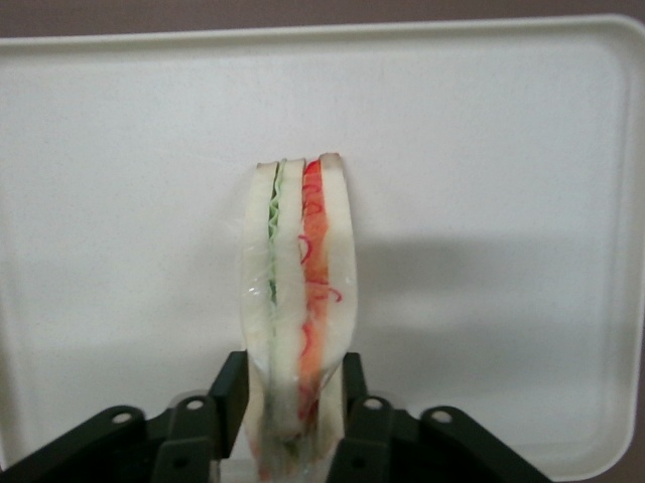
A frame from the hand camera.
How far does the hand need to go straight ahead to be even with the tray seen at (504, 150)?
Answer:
2.6 inches
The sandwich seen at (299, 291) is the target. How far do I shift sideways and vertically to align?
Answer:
right 0.1 inches; up 1.4 inches
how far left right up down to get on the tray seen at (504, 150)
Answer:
right 4.4 inches; up 3.8 inches
